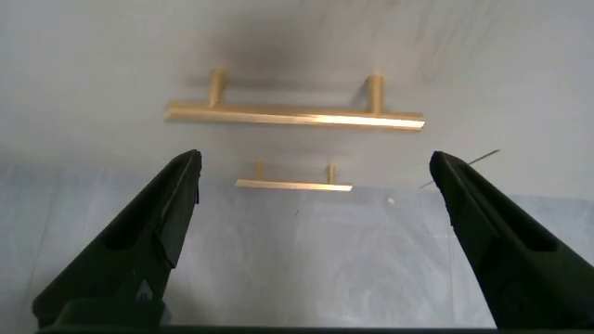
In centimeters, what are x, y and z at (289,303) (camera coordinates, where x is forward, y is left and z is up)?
(52.7, 1.1, -24.0)

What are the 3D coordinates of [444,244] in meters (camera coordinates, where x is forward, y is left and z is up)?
(0.562, -0.276, -0.146)

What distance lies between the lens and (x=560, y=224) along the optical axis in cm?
58.0

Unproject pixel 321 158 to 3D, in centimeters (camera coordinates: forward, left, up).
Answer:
(37.5, -3.2, 1.0)

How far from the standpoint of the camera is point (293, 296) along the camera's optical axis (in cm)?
52.9

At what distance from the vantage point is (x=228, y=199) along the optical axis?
1.874 ft

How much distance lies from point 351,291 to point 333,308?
4.2 cm

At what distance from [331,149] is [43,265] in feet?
1.859

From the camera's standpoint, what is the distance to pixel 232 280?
0.534 m

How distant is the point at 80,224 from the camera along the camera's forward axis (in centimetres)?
55.6

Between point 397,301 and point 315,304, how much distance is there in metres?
0.146

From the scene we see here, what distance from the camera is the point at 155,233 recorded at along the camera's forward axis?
0.091 metres

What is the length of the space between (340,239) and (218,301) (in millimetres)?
240

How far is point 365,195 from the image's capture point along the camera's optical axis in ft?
1.912

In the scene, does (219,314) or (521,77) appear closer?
(521,77)

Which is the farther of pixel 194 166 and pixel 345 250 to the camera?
pixel 345 250

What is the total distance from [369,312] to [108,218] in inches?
19.73

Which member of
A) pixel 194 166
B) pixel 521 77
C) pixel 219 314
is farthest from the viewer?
pixel 219 314

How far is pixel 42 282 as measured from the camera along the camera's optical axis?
534mm

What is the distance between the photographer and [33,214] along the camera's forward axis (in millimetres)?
563

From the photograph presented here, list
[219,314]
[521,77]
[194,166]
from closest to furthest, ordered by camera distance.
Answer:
1. [194,166]
2. [521,77]
3. [219,314]

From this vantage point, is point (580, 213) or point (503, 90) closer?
point (503, 90)
